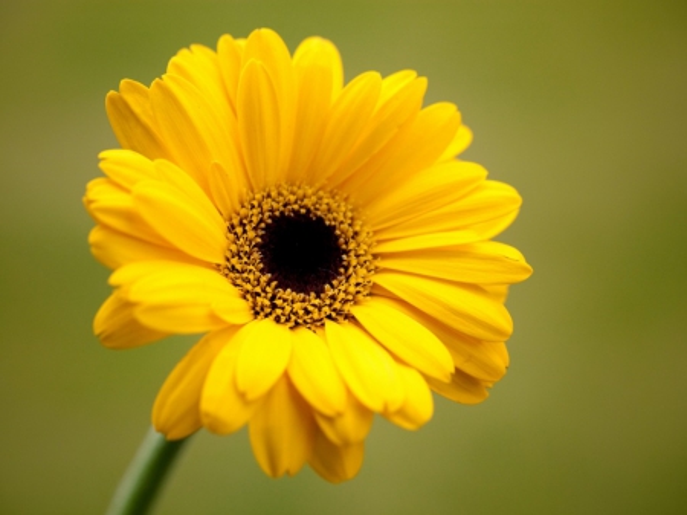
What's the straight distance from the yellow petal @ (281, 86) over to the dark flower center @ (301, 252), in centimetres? 4.0
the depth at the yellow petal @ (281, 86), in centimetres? 19.2
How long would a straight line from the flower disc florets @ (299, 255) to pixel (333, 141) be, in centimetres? 2.8
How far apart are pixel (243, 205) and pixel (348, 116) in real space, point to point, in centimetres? 2.9
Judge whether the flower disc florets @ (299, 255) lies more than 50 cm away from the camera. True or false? false
